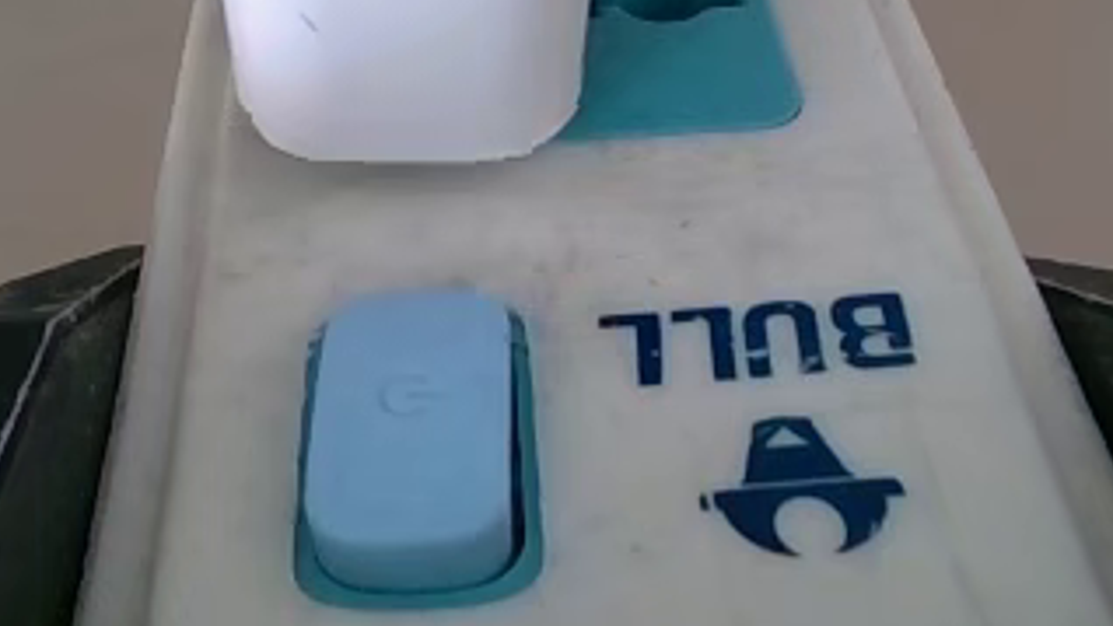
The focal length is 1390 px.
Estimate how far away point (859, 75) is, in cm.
10.3
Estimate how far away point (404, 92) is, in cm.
9.2
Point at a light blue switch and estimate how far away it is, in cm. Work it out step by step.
Pixel: (411, 421)
Endpoints: (306, 442), (512, 442)
Span in pixels = 512 − 306 = 206 px
Actual span ≈ 1.1 cm
Depth = focal length × actual span / span in pixels = 1390 × 1.1 / 206 = 7.4 cm
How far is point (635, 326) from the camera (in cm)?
8.6
